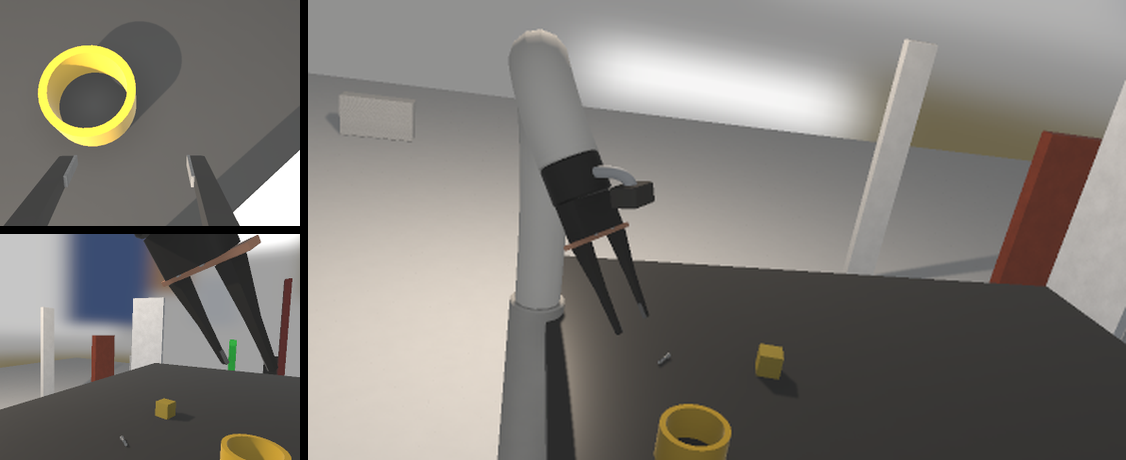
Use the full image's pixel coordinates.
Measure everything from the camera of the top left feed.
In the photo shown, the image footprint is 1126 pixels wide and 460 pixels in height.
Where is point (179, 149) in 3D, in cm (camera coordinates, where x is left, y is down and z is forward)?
(-3.1, 3.9, 32.9)

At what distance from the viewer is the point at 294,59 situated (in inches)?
14.31

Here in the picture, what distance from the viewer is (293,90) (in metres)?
0.352

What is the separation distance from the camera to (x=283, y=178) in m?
0.980

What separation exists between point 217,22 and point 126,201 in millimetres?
232

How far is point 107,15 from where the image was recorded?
0.372 meters

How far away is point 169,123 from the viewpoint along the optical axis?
33.7 cm

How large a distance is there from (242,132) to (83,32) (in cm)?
21.5

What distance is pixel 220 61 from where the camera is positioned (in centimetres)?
35.9

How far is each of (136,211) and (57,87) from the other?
150mm

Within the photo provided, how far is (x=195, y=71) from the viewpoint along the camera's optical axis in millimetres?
355

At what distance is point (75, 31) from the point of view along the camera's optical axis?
0.365 metres

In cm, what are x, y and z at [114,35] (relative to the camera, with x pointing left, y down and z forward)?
(4.2, -9.1, 36.5)

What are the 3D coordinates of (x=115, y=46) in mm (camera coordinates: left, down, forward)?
(41, -77, 361)

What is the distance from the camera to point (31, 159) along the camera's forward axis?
0.322 m

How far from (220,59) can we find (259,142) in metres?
0.103
